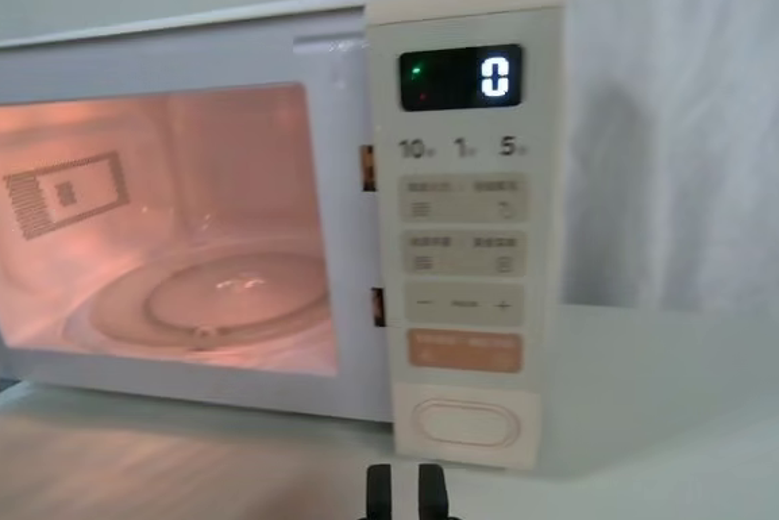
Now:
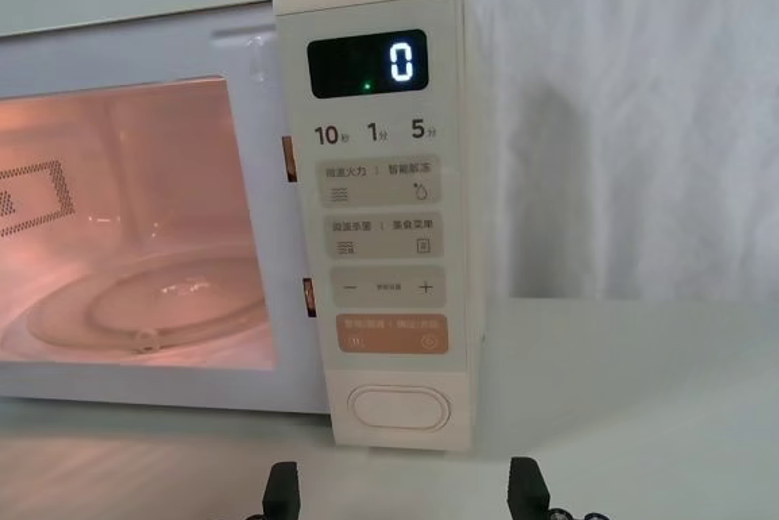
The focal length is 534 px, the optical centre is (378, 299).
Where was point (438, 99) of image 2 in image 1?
[531, 116]
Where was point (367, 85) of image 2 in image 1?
[458, 99]
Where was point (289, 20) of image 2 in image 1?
[382, 31]
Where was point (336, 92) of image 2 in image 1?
[425, 106]
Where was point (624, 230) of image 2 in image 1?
[684, 239]
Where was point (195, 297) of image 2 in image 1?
[250, 295]
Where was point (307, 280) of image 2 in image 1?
[376, 290]
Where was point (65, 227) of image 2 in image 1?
[121, 218]
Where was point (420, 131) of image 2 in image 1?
[510, 149]
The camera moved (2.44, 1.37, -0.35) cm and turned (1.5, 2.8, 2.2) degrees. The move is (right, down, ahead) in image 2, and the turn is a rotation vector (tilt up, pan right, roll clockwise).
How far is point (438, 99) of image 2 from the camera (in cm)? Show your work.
Match in image 1: (531, 116)
Lens distortion: small
Without the rotation = (531, 116) rotated by (-1.5, -2.8, -2.2) degrees = (495, 129)
Shift in x = 495 - 438 = 57 px
Pixels from centre = 495 - 378 = 117 px
Depth = (focal length * move right - pixels from centre * move ahead) / shift = (534 * 2.44 - 117 * (-0.35)) / 57 = (1302.96 - (-40.95)) / 57 = 1343.91 / 57 = 23.6 cm
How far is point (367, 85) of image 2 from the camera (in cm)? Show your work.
Match in image 1: (458, 99)
Lens distortion: small
Without the rotation = (458, 99) rotated by (-1.5, -2.8, -2.2) degrees = (424, 114)
Shift in x = 424 - 367 = 57 px
Pixels from centre = 424 - 378 = 46 px
Depth = (focal length * move right - pixels from centre * move ahead) / shift = (534 * 2.44 - 46 * (-0.35)) / 57 = (1302.96 - (-16.1)) / 57 = 1319.06 / 57 = 23.1 cm
